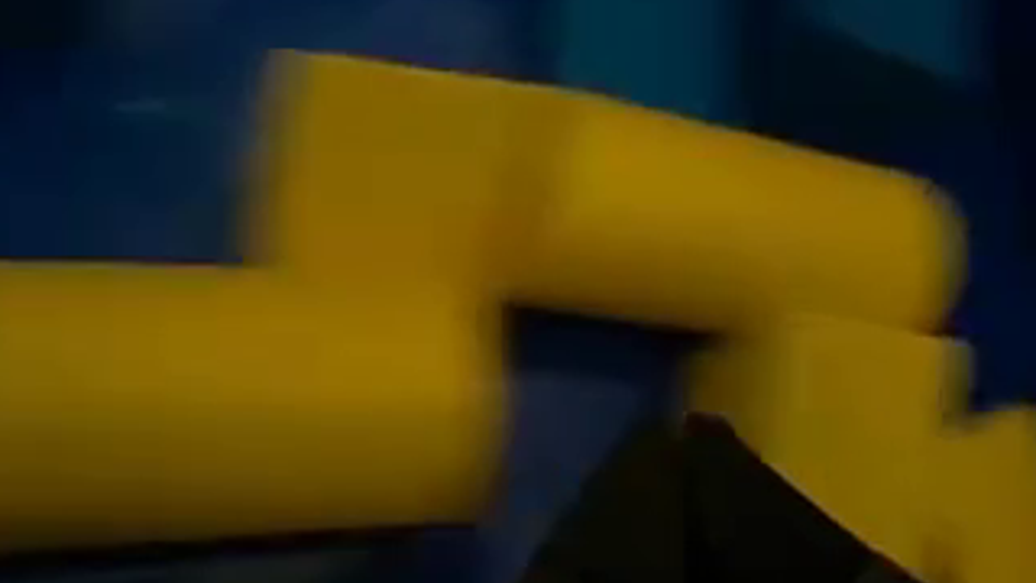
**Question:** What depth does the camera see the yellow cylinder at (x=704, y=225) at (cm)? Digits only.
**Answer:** 13.5

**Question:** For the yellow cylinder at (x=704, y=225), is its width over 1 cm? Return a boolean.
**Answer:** true

